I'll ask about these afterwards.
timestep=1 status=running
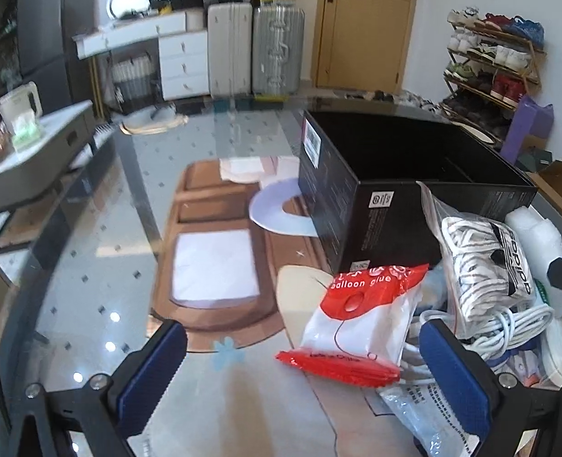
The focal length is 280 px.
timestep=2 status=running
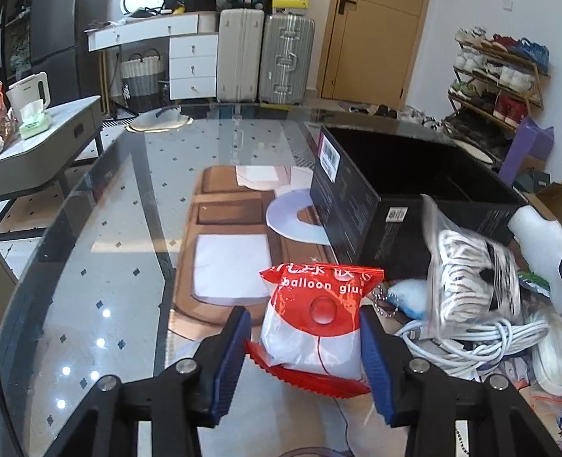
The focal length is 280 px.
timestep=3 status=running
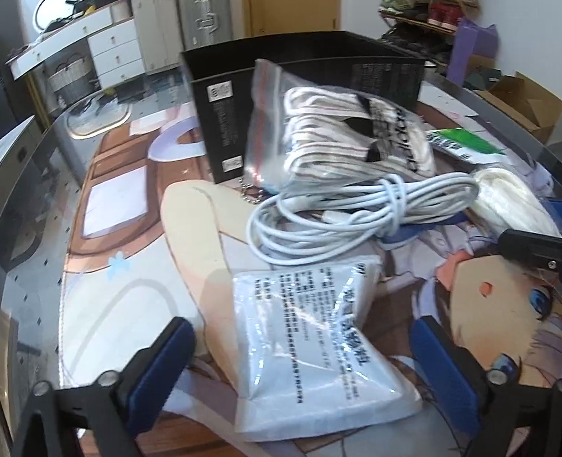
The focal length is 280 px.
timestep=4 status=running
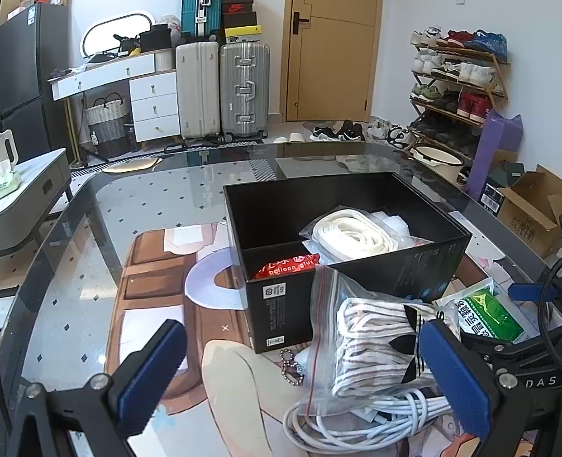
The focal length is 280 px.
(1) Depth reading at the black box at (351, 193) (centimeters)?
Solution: 27.1 centimetres
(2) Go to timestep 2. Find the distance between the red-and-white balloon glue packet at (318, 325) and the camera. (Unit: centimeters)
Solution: 11.0 centimetres
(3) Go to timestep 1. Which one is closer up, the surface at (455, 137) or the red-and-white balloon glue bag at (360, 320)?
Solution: the red-and-white balloon glue bag at (360, 320)
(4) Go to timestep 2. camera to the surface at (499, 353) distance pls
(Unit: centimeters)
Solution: 11.6 centimetres
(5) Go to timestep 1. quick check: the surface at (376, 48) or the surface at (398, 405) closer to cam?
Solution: the surface at (398, 405)
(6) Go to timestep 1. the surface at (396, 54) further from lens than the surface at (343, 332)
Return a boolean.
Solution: true
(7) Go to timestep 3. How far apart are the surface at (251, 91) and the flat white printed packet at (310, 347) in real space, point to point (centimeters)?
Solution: 13.6 centimetres
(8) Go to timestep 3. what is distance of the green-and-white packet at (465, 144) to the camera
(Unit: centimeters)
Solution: 17.2 centimetres
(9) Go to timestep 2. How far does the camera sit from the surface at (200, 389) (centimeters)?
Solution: 6.9 centimetres
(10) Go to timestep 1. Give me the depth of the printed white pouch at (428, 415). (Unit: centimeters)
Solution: 10.4 centimetres
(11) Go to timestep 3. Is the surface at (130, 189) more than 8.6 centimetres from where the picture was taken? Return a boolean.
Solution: true
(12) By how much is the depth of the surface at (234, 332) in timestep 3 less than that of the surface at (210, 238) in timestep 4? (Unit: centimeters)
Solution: 17.7 centimetres
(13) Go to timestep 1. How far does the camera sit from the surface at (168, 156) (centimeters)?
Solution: 31.8 centimetres
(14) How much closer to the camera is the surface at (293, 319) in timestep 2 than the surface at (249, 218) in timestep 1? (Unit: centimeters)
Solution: 10.9 centimetres
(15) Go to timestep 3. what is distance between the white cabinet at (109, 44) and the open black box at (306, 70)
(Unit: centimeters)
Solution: 201.0 centimetres
